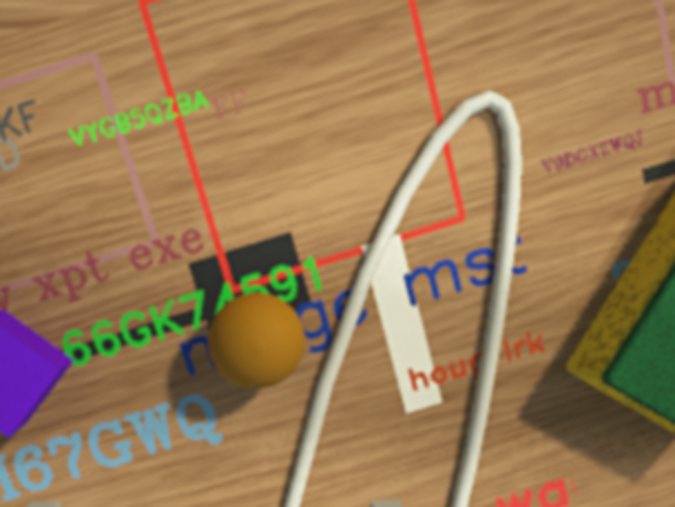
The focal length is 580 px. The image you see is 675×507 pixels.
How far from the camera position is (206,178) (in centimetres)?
25.0

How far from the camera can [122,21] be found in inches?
9.64

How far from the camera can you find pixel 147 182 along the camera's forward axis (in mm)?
245

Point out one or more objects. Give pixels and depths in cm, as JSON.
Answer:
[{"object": "ball", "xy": [255, 339], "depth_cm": 21.4}, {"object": "block", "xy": [3, 370], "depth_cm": 21.2}]

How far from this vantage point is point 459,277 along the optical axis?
0.271m

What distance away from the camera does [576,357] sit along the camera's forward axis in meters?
0.275

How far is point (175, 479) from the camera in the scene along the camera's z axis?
0.245m

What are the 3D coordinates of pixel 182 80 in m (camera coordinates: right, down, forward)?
(-0.066, -0.069, 0.249)

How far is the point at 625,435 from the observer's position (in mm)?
286

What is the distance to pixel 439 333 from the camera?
0.269 metres

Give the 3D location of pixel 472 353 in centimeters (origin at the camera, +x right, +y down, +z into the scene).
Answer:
(6.1, 4.8, 27.2)
